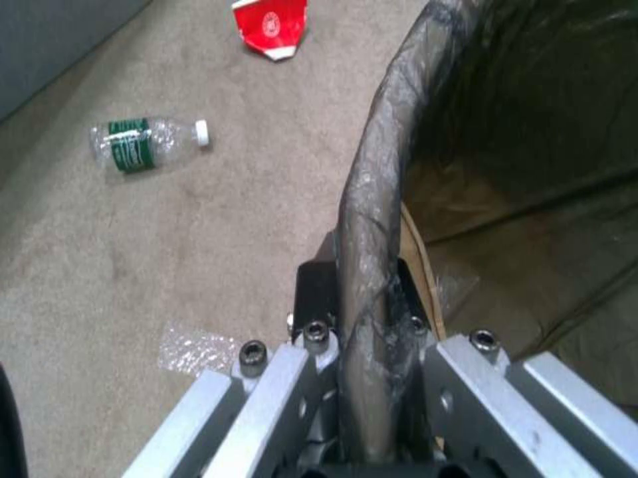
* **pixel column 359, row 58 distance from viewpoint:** 71.9 centimeters
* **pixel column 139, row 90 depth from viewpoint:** 61.9 centimeters
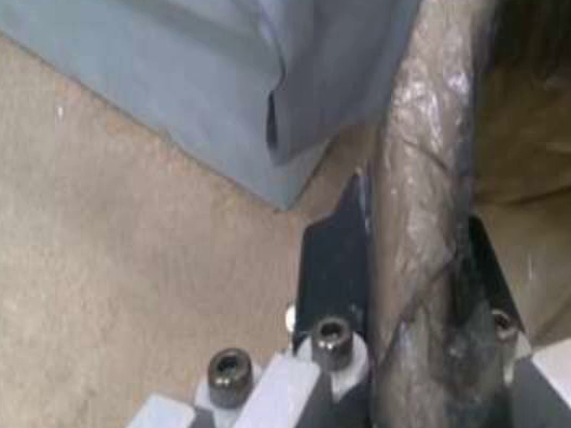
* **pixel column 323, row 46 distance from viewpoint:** 28.7 centimeters
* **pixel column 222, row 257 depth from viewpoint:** 48.7 centimeters
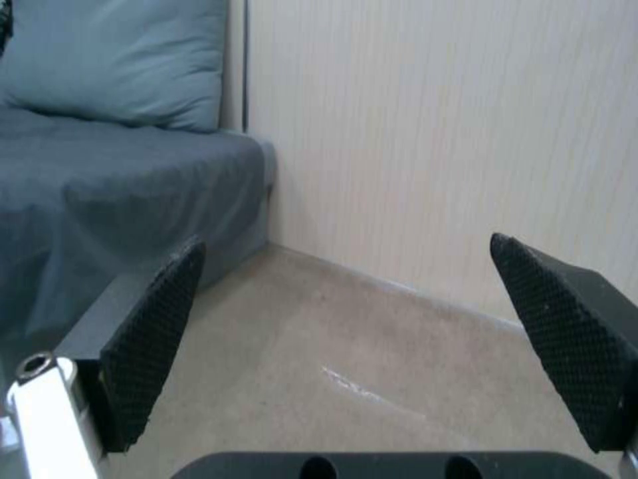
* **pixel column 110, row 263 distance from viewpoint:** 55.1 centimeters
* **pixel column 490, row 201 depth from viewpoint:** 85.6 centimeters
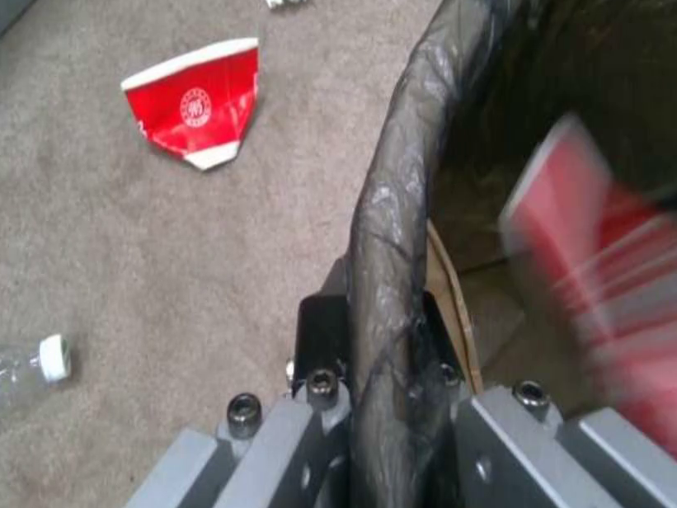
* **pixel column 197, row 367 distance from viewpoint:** 41.1 centimeters
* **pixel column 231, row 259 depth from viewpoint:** 46.0 centimeters
